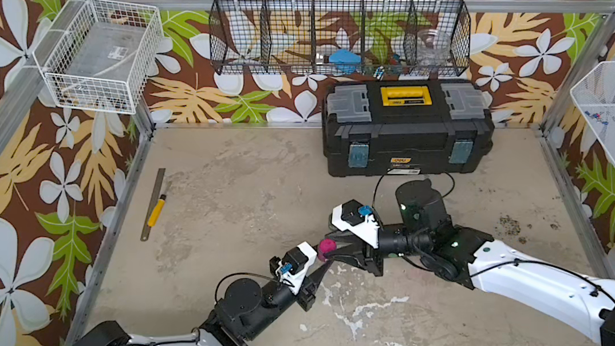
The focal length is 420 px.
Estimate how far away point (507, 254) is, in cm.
57.6
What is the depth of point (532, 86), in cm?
117.2
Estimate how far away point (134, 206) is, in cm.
107.4
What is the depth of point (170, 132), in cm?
124.3
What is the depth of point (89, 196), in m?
0.98
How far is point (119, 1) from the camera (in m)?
0.93
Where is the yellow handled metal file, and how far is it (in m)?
(159, 201), 1.055 m
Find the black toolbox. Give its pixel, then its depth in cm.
(370, 127), 98.6 cm
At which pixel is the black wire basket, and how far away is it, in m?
(316, 28), 0.986 m
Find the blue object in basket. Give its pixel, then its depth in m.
(347, 61), 0.959 m
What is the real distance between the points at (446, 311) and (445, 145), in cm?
38.0
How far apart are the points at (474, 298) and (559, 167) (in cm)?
52.9
